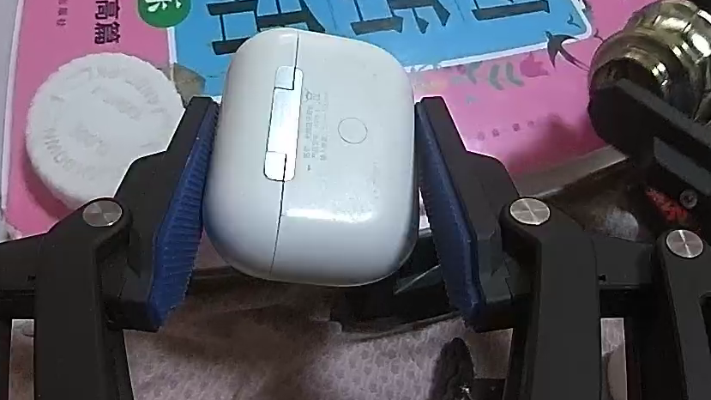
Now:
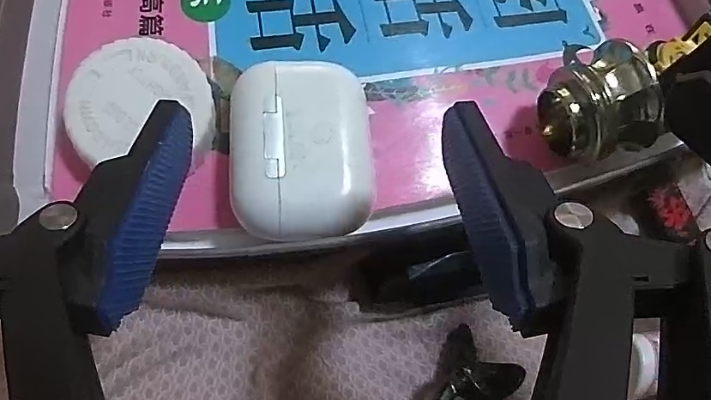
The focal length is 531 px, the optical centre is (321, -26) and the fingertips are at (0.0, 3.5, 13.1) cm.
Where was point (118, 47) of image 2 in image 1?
[79, 66]
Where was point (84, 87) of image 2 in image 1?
[48, 114]
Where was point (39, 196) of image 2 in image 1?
out of view
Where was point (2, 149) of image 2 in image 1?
out of view
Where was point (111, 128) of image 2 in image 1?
[79, 152]
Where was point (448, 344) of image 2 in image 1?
[443, 360]
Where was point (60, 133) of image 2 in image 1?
[19, 153]
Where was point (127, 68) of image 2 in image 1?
[89, 87]
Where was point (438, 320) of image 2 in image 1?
[430, 336]
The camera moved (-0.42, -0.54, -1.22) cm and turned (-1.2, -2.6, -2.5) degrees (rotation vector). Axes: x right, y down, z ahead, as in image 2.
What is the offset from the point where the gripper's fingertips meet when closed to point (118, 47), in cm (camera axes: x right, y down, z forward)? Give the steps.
In image 1: (79, 66)
Lens distortion: too large to triangulate
Estimated depth ≈ 16.6 cm
Right of the camera ≈ -6.7 cm
Down from the camera ≈ 2.4 cm
From the fingertips = (right, down, depth) - fingertips = (-6.7, 2.4, 16.6) - (0.0, 3.5, 13.1) = (-6.7, -1.1, 3.5) cm
Would closing now pinch that exact spot? no
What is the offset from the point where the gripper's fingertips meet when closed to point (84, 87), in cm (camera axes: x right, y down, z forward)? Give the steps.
In image 1: (48, 114)
Lens distortion: too large to triangulate
Estimated depth ≈ 15.4 cm
Right of the camera ≈ -7.5 cm
Down from the camera ≈ 3.6 cm
From the fingertips = (right, down, depth) - fingertips = (-7.5, 3.6, 15.4) - (0.0, 3.5, 13.1) = (-7.5, 0.1, 2.3) cm
Would closing now pinch that exact spot? no
